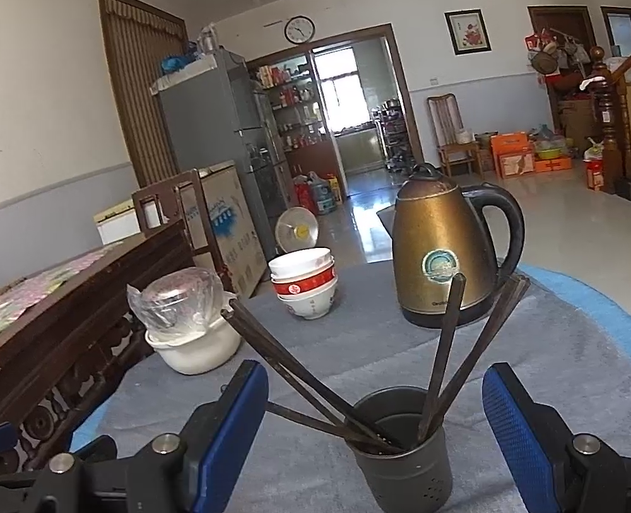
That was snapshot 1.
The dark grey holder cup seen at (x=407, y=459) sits 23 cm from the camera.
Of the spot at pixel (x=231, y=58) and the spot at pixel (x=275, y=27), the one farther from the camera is the spot at pixel (x=275, y=27).
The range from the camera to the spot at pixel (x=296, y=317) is 71 cm.
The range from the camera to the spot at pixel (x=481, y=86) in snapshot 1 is 409 cm.
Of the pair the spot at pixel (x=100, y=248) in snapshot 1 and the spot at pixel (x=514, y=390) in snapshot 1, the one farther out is the spot at pixel (x=100, y=248) in snapshot 1.
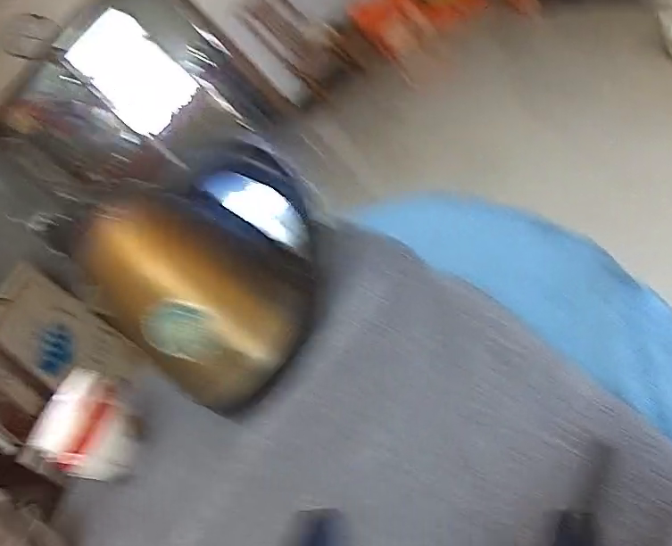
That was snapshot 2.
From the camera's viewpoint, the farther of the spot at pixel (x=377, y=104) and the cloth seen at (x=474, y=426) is the spot at pixel (x=377, y=104).
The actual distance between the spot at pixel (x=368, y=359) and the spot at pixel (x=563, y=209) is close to 112 cm.
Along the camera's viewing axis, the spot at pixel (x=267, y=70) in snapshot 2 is 431 cm out.
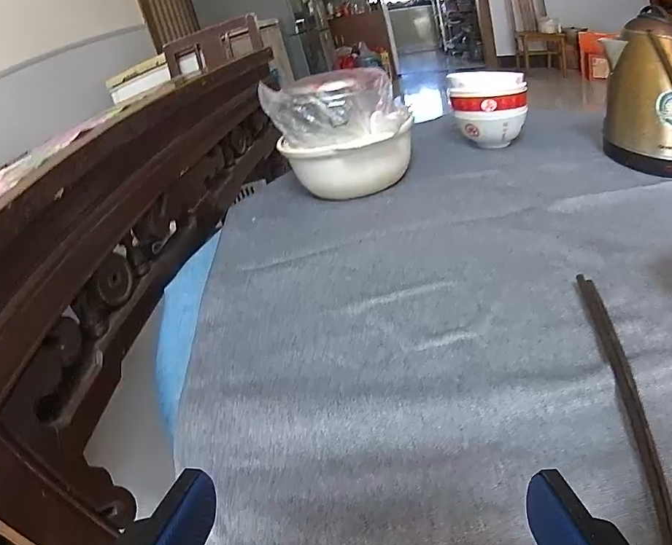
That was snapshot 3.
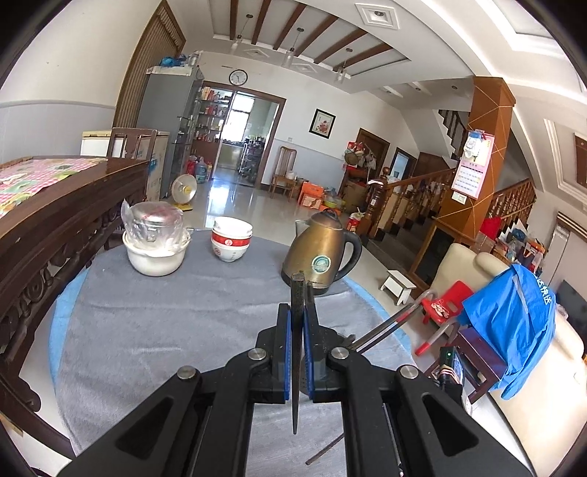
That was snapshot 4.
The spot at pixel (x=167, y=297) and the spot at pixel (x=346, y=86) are 497 cm apart.
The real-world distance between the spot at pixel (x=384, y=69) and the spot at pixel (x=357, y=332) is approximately 370 cm.
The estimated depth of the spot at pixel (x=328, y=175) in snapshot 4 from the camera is 488 cm.
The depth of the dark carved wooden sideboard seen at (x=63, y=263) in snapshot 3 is 36 cm.
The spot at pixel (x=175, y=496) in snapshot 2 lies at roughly 49 cm from the camera.
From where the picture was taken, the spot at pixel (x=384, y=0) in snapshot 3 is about 392 cm away.
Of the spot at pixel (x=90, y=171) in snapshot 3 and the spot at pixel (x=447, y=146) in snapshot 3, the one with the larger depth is the spot at pixel (x=447, y=146) in snapshot 3.
